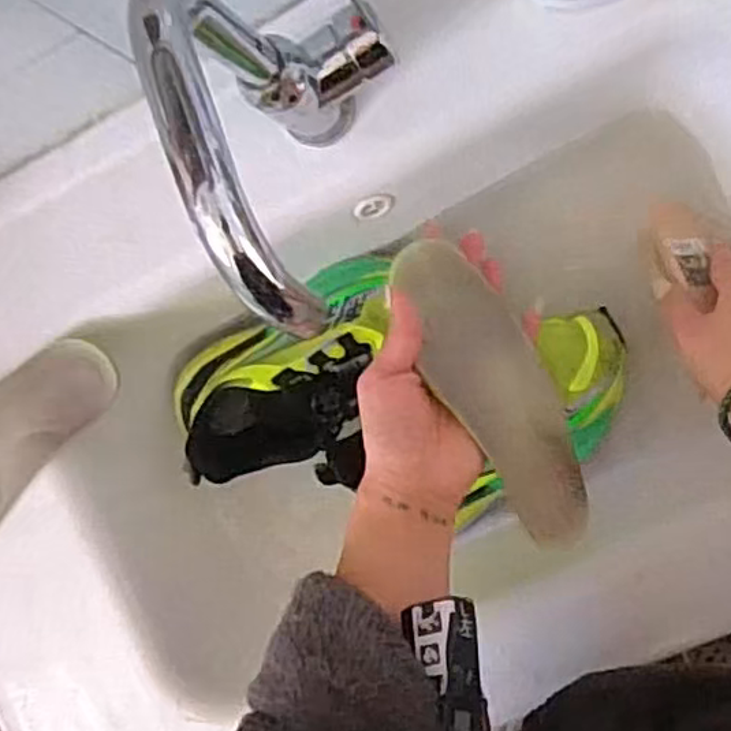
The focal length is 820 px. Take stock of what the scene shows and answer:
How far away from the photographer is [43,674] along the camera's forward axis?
0.61m

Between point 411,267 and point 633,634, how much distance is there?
0.877ft

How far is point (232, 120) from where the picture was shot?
0.52 metres

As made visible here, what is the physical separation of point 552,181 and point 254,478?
314mm

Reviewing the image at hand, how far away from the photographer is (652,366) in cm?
55.4

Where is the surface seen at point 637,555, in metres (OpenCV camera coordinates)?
(0.177, 0.123, 0.505)

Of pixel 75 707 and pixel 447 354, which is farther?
pixel 75 707

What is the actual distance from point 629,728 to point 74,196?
498mm

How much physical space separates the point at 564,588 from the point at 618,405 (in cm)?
13.3

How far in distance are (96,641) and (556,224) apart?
0.44 m

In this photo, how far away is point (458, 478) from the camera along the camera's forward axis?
45.8cm

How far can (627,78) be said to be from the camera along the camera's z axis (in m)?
0.53

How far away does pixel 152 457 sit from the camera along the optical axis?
2.032 ft

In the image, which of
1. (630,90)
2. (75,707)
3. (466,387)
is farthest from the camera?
(75,707)

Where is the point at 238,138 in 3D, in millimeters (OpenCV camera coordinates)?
(-71, -133, 518)

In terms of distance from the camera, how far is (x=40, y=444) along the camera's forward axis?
599mm

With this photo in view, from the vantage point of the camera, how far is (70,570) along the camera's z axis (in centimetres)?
59.5

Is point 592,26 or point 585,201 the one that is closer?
point 592,26

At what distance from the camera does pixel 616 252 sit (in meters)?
0.58

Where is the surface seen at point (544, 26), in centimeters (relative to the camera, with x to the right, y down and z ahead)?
(11.4, -21.0, 51.7)

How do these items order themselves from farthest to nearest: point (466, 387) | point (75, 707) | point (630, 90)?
point (75, 707)
point (630, 90)
point (466, 387)

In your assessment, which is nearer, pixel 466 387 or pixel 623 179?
pixel 466 387

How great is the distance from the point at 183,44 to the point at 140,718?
18.01 inches
